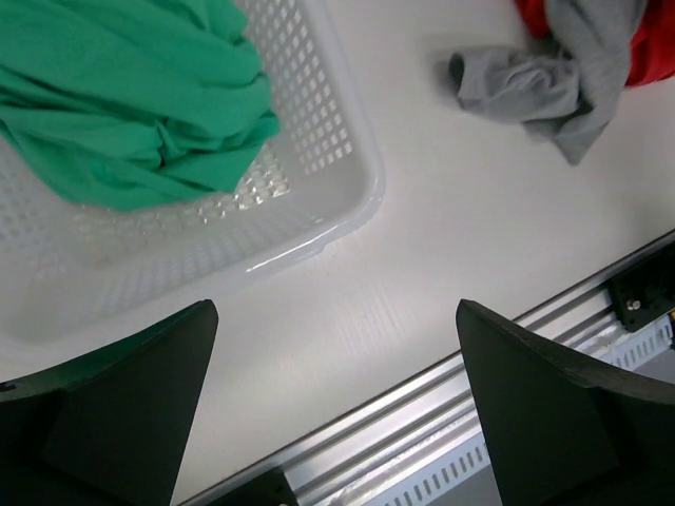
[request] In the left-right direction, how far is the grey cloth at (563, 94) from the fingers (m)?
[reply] 0.210 m right
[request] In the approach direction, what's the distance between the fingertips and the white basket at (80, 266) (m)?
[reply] 0.117 m
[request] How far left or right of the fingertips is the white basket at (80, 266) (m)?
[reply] 0.201 m left
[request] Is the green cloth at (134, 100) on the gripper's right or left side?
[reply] left
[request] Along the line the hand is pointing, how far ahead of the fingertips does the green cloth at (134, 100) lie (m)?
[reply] 0.159 m
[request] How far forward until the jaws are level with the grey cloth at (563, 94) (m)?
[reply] 0.280 m
